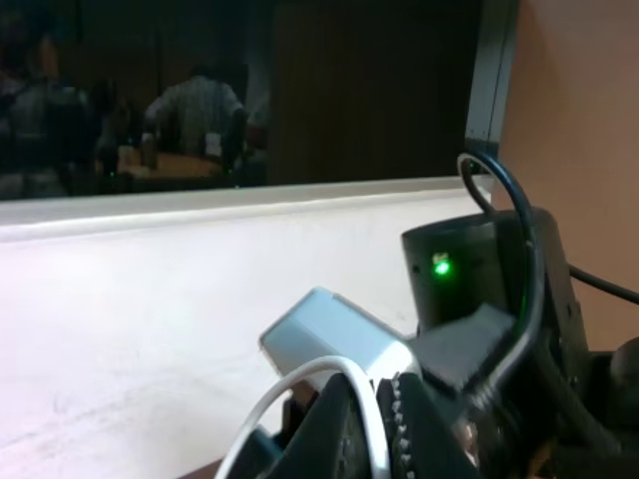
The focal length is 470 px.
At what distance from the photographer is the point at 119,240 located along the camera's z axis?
52.7 cm

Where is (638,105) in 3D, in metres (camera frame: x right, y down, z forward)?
(0.505, -0.214, 0.687)

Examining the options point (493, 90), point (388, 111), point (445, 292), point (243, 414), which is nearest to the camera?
point (445, 292)

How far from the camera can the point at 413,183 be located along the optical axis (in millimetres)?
831

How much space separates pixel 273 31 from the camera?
0.665 m

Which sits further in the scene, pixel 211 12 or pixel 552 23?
pixel 552 23

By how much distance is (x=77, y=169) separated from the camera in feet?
1.891

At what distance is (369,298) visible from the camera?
787 millimetres

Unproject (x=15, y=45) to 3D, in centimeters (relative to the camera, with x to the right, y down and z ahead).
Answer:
(-31.2, -20.1, 52.0)

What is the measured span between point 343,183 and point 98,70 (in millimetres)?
368

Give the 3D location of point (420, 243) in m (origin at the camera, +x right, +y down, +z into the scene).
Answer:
(0.043, 0.002, 0.198)

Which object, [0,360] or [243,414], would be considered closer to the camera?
[0,360]

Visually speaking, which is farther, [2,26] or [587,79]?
[587,79]

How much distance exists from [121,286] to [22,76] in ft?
0.799

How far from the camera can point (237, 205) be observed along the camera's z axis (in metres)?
0.608

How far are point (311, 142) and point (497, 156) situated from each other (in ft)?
1.291

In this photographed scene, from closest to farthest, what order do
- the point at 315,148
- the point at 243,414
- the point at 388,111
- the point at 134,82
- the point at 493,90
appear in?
the point at 134,82 < the point at 243,414 < the point at 315,148 < the point at 388,111 < the point at 493,90

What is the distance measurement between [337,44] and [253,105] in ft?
0.569

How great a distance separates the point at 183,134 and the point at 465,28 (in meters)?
0.584

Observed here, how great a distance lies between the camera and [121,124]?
59.1 cm

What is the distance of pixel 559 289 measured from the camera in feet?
0.595

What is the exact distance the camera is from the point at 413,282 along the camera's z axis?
20.7 centimetres

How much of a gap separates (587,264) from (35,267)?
80.1 cm
